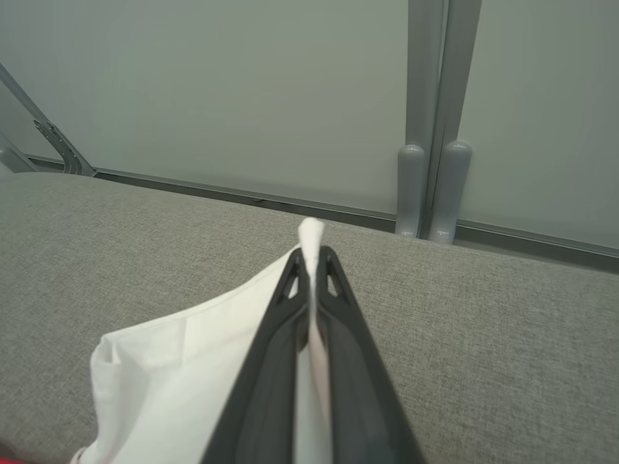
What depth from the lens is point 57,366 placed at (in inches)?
7.45

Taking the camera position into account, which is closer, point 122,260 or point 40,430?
point 40,430

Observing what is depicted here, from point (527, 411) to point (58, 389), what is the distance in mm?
257

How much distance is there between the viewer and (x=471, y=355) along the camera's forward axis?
17.6cm

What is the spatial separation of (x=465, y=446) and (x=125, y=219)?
29.9cm

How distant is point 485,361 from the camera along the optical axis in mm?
173

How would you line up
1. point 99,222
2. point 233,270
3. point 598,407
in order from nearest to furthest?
point 598,407, point 233,270, point 99,222

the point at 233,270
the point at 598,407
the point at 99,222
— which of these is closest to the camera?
the point at 598,407

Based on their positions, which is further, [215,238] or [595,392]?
[215,238]

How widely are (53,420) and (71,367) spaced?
0.030 meters

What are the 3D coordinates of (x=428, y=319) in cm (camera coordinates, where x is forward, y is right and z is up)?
(19.2, 7.1, -5.3)

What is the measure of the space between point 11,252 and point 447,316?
1.172 feet

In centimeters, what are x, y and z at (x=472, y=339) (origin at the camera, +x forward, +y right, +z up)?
(18.2, 9.3, -6.2)

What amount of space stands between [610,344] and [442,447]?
0.114m

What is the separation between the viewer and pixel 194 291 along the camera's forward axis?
0.716 feet

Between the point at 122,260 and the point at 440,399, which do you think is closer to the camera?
the point at 440,399

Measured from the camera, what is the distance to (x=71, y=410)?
6.73 inches

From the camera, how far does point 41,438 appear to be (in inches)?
6.41

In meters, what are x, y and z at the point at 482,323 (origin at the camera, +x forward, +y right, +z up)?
(0.188, 0.102, -0.054)

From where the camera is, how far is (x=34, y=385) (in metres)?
0.183

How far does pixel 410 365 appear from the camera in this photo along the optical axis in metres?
0.173

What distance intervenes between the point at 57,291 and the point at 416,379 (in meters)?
0.257

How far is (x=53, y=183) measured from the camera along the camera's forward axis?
34.0 centimetres
